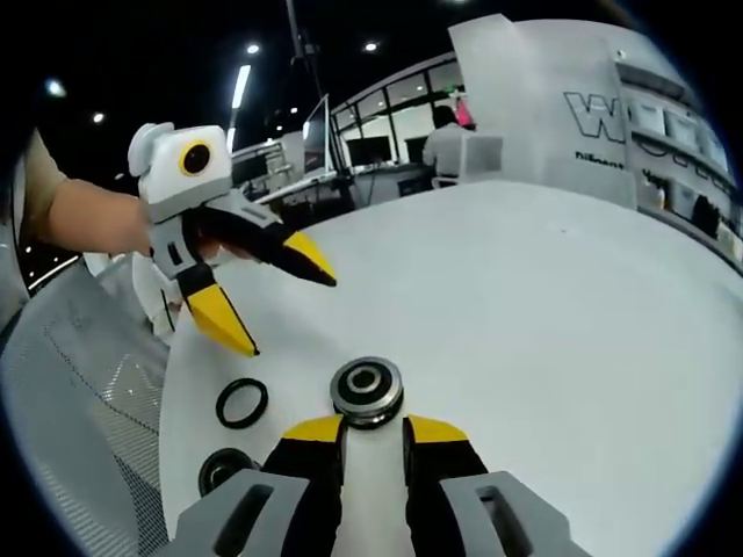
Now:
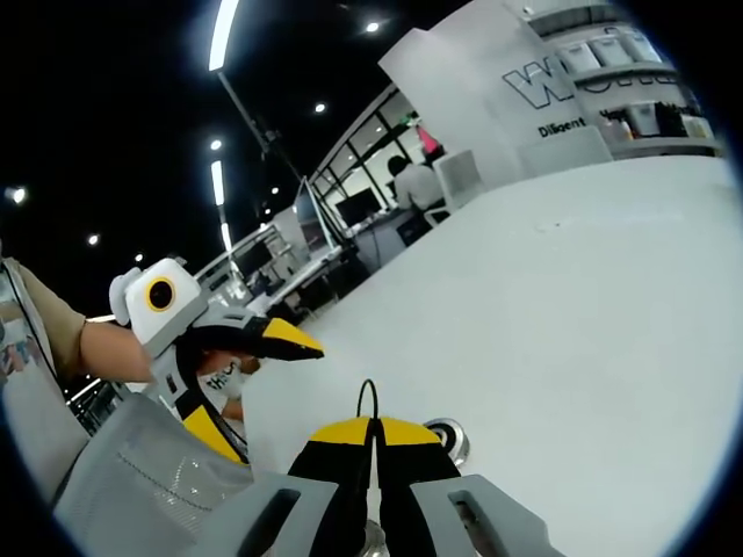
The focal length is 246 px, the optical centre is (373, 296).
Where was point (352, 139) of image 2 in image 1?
[389, 87]
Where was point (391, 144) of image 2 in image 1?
[425, 106]
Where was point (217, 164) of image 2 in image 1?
[247, 68]
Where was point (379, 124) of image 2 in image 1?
[422, 83]
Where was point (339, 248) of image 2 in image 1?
[334, 174]
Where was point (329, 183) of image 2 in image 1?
[349, 121]
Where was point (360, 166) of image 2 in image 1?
[386, 115]
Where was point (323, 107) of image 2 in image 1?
[374, 47]
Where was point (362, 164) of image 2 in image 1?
[390, 114]
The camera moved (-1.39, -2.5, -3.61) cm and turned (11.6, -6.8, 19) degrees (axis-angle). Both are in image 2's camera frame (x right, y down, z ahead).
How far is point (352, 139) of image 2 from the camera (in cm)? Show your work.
In image 1: (389, 87)
Lens distortion: too large to triangulate
Depth by eye ≈ 337.0 cm
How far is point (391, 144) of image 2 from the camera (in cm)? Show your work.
In image 1: (425, 106)
Lens distortion: too large to triangulate
Depth by eye ≈ 307.8 cm
